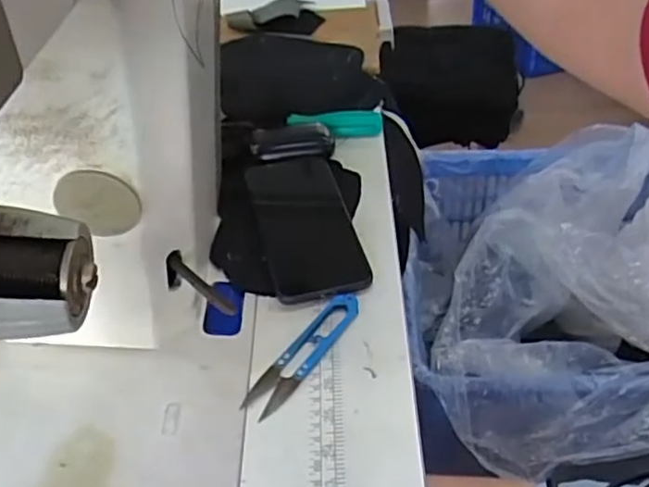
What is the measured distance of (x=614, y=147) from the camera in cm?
83.9

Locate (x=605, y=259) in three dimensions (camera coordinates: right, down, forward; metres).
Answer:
(0.298, 0.017, 0.671)

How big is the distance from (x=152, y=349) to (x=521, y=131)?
84.55 inches

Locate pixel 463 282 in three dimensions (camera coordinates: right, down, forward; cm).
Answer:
(13.2, 3.8, 60.9)

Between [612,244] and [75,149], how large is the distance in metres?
0.553

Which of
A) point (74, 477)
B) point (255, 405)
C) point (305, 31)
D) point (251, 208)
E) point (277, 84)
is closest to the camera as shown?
point (74, 477)

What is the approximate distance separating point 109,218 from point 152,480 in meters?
0.163

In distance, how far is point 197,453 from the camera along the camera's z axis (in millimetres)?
419

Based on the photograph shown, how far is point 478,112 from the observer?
4.682 feet

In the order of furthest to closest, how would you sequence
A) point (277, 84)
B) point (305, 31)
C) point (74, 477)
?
point (305, 31)
point (277, 84)
point (74, 477)

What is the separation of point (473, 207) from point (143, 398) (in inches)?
27.22

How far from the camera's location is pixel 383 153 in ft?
2.176

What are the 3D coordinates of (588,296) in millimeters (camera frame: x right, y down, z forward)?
(278, 56, 666)

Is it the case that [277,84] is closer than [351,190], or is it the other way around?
[351,190]

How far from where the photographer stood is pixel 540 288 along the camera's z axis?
703mm

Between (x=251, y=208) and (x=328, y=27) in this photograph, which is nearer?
(x=251, y=208)

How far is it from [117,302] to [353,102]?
1.263ft

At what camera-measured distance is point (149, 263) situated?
1.376 feet

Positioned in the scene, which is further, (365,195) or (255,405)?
(365,195)

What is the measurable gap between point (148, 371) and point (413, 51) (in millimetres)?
1312

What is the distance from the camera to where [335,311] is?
0.496 metres

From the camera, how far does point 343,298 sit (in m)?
0.501

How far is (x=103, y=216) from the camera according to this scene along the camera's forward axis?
37.8 centimetres
